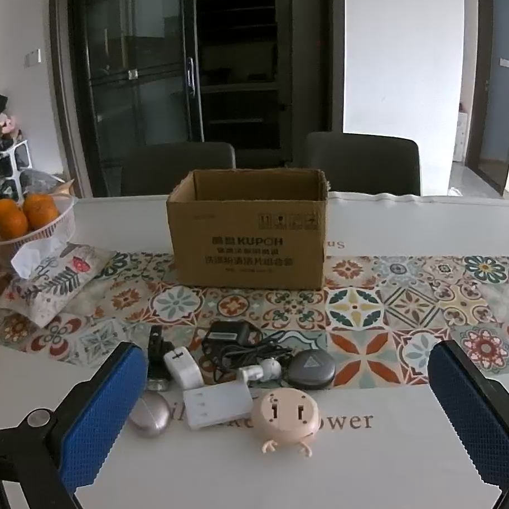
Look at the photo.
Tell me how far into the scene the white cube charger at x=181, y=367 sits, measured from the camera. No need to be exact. Around 36 cm.
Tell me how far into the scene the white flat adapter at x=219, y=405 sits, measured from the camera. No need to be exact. Around 34 cm.
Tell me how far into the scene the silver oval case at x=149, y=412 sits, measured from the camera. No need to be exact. Around 32 cm.
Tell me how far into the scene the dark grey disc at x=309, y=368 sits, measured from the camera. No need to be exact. Around 38 cm.
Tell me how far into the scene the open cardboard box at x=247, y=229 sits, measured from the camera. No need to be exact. Around 49 cm.
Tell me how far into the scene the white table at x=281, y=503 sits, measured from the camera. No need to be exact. Around 26 cm.
